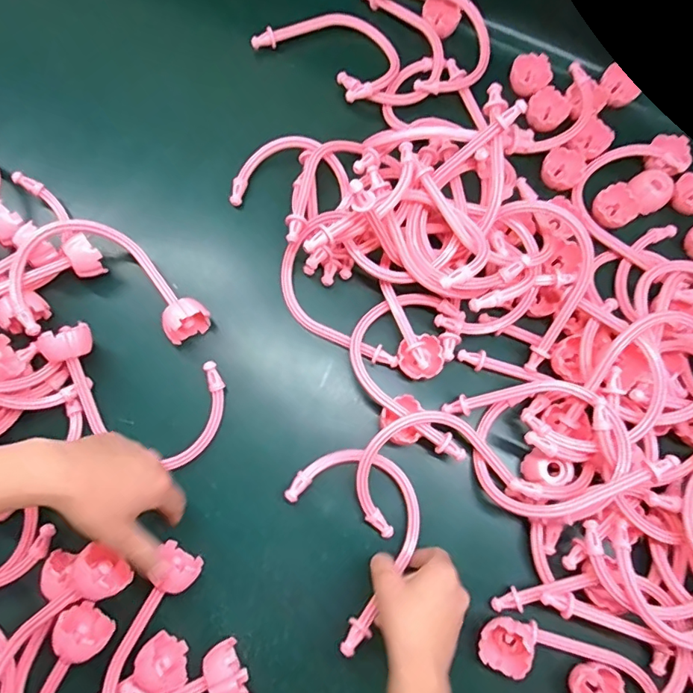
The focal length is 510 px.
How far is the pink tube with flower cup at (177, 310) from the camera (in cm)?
55.4
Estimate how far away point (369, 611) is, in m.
0.482
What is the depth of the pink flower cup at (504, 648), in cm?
48.9
